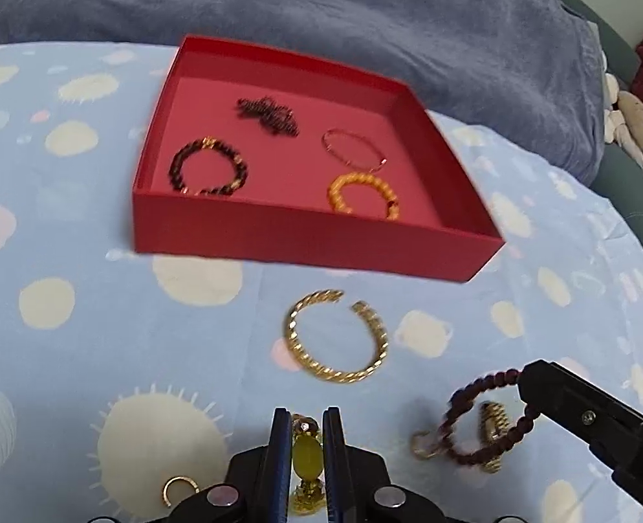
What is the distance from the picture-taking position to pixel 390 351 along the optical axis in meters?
0.231

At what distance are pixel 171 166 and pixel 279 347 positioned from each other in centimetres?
15.4

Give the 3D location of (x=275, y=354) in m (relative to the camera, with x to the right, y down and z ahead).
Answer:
(-0.024, 0.049, 0.205)

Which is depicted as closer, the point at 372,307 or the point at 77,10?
the point at 372,307

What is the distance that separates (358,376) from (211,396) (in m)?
0.079

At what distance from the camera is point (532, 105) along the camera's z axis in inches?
38.97

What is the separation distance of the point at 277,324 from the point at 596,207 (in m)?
0.627

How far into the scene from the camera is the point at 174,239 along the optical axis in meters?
0.212

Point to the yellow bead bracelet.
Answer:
[307, 459]

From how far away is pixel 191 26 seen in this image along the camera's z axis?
0.708m

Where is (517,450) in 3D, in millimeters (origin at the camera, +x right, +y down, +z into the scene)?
(129, 118, 214)

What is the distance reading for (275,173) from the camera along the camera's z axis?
300 mm

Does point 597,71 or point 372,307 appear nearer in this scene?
point 372,307

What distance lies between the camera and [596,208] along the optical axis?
1.854 ft

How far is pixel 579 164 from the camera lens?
1063 millimetres

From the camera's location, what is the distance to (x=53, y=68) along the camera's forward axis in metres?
0.324

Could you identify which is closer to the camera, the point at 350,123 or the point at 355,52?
the point at 350,123

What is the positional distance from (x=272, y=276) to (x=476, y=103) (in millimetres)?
914
